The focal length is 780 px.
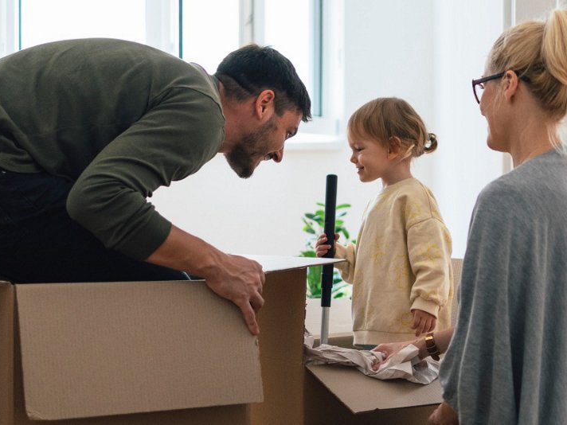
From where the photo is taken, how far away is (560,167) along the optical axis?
1243mm

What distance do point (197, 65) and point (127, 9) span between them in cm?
237

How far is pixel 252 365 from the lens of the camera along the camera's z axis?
120cm

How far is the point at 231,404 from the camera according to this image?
3.89 ft

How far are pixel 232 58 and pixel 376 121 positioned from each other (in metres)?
0.60

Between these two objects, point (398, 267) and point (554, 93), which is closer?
point (554, 93)

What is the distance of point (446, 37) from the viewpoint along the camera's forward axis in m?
3.37

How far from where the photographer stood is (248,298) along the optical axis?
1216 millimetres

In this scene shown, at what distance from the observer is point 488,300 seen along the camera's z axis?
117 cm

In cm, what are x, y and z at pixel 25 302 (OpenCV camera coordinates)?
(-36, 13, 105)

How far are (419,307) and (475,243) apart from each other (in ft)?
2.20

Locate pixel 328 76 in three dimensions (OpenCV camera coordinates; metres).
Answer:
(0.22, -0.66, 3.79)

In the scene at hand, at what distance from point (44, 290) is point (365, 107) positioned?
1279mm

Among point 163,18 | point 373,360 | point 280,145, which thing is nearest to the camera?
point 373,360

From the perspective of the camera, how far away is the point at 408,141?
2114 millimetres

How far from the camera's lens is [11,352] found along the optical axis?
3.49 ft

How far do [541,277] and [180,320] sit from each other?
543 mm

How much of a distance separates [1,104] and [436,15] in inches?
101

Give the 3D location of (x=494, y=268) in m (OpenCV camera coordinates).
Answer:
(0.31, 0.08, 1.17)

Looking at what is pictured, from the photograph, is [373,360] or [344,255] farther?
[344,255]

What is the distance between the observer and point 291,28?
3826mm

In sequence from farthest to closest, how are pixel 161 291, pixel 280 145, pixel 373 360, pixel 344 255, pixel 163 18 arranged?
pixel 163 18 > pixel 344 255 > pixel 280 145 > pixel 373 360 > pixel 161 291

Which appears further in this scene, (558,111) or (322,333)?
(322,333)
